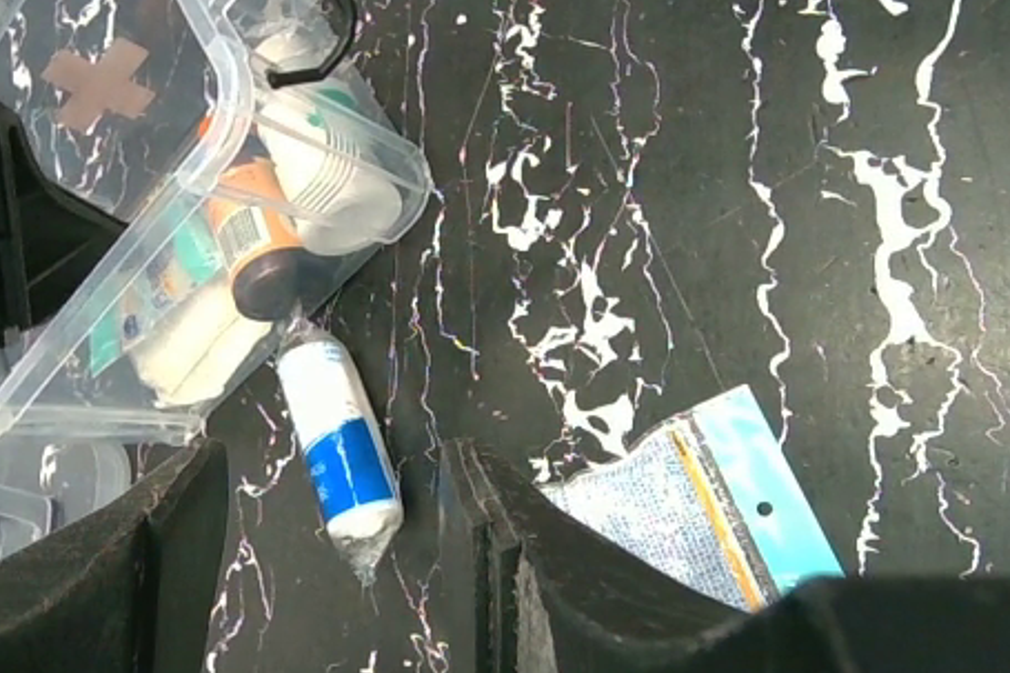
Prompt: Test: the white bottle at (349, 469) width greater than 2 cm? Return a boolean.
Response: true

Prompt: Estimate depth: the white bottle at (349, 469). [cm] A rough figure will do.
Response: About 35 cm from the camera.

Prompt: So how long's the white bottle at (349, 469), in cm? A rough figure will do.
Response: About 11 cm, I think.

